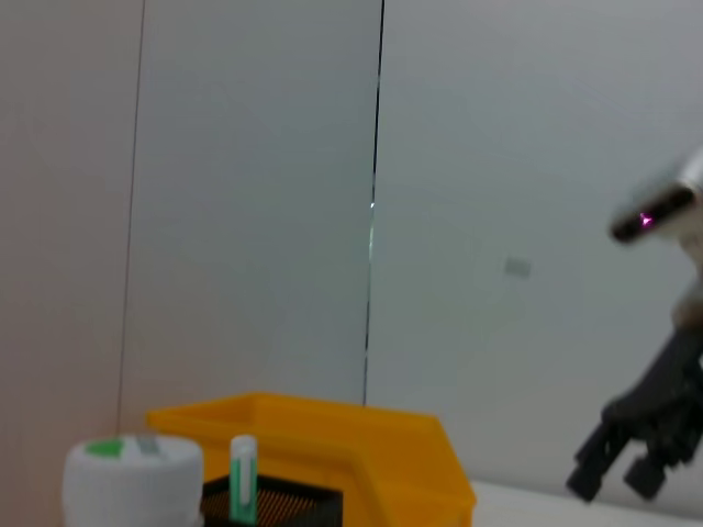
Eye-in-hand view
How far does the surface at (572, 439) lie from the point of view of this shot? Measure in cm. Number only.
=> 76.4
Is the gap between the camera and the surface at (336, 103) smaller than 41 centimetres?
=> No.
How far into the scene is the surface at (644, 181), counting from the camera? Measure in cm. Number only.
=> 74.4
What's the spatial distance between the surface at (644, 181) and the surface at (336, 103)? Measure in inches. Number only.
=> 14.3
